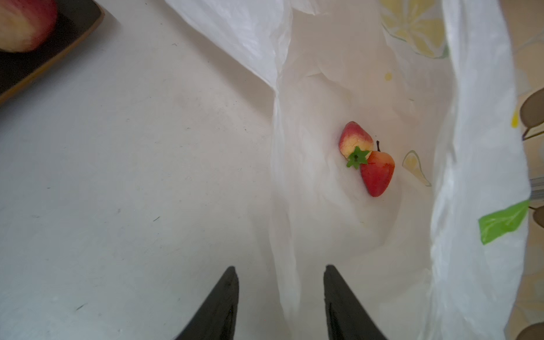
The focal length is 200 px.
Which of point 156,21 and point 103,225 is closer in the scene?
point 103,225

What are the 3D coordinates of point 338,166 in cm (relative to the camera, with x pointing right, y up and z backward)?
(10.3, 0.6, -29.9)

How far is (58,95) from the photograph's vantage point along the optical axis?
18.4 centimetres

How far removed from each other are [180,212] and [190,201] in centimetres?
1.4

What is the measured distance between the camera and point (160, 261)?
186 millimetres

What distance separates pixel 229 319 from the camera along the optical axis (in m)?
0.08

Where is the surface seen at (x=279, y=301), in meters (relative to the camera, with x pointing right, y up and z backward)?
(0.009, -0.137, -0.224)

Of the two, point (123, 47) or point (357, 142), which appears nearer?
point (123, 47)

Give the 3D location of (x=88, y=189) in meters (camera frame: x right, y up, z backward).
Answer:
(-0.157, -0.016, -0.177)

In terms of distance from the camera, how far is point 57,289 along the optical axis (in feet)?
0.51

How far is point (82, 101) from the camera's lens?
0.19 metres

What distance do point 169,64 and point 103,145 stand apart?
0.12 metres

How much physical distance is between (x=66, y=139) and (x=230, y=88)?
173 millimetres

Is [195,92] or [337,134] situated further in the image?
[337,134]

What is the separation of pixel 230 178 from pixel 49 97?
0.564ft

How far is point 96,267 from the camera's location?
167mm

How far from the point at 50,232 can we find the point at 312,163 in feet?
0.88

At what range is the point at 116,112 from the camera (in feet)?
0.66

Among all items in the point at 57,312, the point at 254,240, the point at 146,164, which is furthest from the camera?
the point at 254,240

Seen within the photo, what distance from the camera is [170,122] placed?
0.732 ft

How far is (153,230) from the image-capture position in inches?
7.49

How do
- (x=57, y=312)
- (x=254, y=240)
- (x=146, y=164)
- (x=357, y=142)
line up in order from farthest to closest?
(x=357, y=142), (x=254, y=240), (x=146, y=164), (x=57, y=312)

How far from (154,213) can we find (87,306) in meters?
0.07
